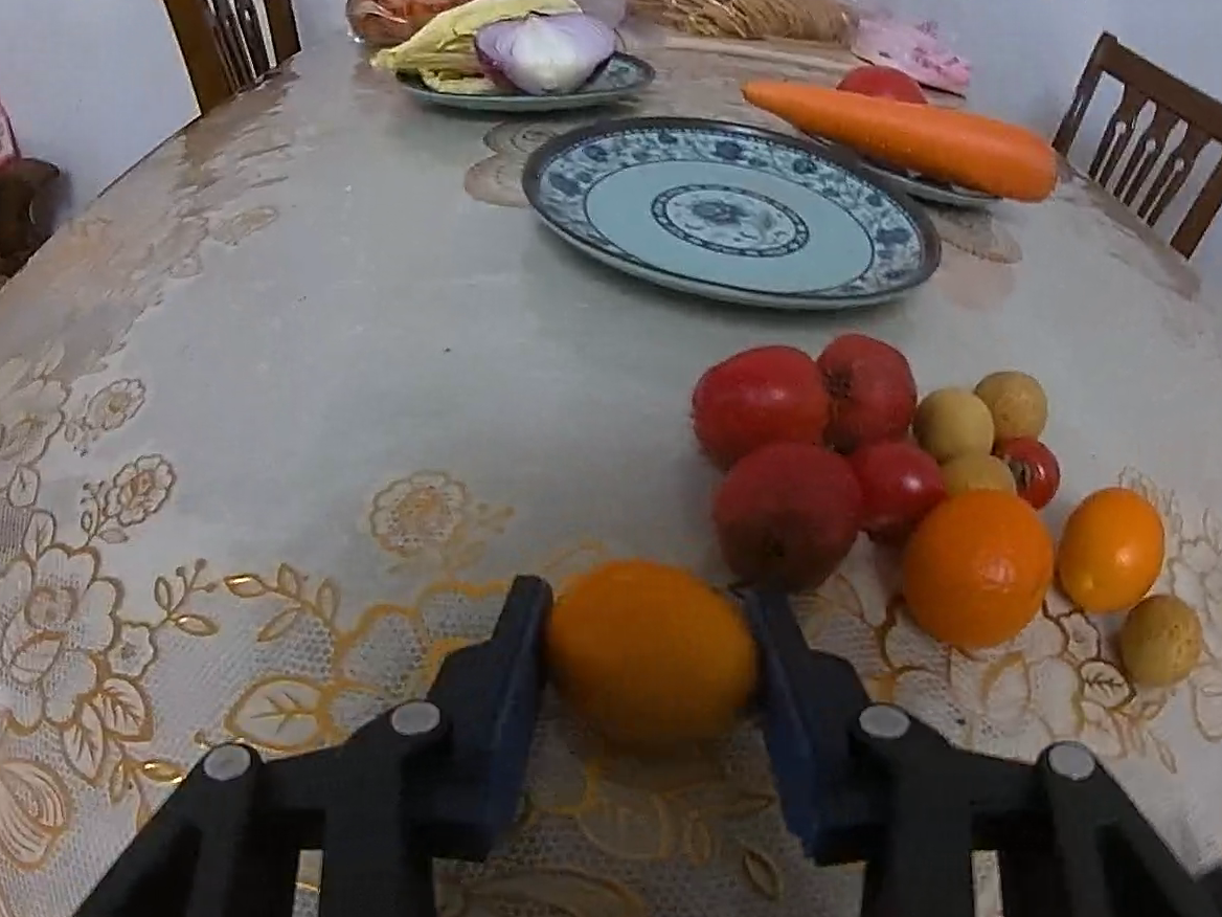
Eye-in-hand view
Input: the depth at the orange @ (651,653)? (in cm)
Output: 9.6 cm.
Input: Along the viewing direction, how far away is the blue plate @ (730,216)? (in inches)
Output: 10.3 in.
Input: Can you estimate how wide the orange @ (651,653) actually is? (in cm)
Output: 3.4 cm.
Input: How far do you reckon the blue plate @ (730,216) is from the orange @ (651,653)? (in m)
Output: 0.212 m.
